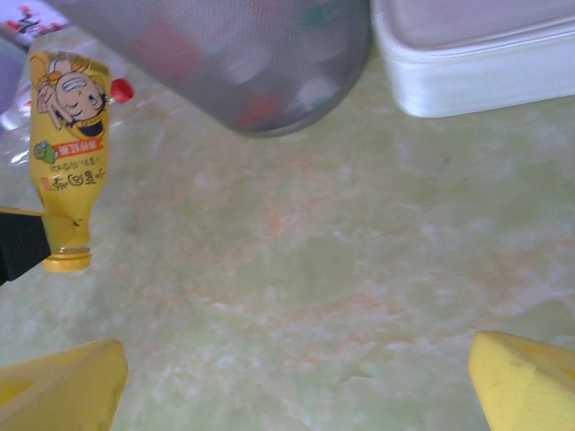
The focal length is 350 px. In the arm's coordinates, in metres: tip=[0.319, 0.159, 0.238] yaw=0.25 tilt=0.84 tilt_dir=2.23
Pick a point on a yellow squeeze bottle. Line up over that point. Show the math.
Yellow squeeze bottle: at (71, 153)
Where the gripper would land: (408, 335)
Gap right in the picture ~ -0.255 m
Gap up in the picture ~ 0.163 m
Picture right, in the arm's axes = (cos(yaw), sin(yaw)) = (cos(0.25), sin(0.25)) = (0.969, 0.247)
Picture up, in the arm's axes = (-sin(yaw), cos(yaw)) = (-0.247, 0.969)
Move = gap right * picture right + gap up * picture up = -0.255 * (0.969, 0.247) + 0.163 * (-0.247, 0.969) = (-0.287, 0.095) m
Target = tip + move = (0.319, 0.159) + (-0.287, 0.095) = (0.032, 0.254) m
Distance to move = sqrt((-0.287)**2 + 0.095**2) = 0.302 m
Lined up before moving (within 0.02 m)? 0.302 >= 0.02, so no
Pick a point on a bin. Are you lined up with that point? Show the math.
Bin: at (243, 63)
Where the gripper would land: (408, 335)
Gap right in the picture ~ -0.080 m
Gap up in the picture ~ 0.202 m
Picture right, in the arm's axes = (cos(yaw), sin(yaw)) = (cos(0.25), sin(0.25)) = (0.969, 0.247)
Picture up, in the arm's axes = (-sin(yaw), cos(yaw)) = (-0.247, 0.969)
Move = gap right * picture right + gap up * picture up = -0.080 * (0.969, 0.247) + 0.202 * (-0.247, 0.969) = (-0.127, 0.176) m
Target = tip + move = (0.319, 0.159) + (-0.127, 0.176) = (0.192, 0.335) m
Distance to move = sqrt((-0.127)**2 + 0.176**2) = 0.217 m
Lined up (within 0.02 m)? 0.217 >= 0.02, so no
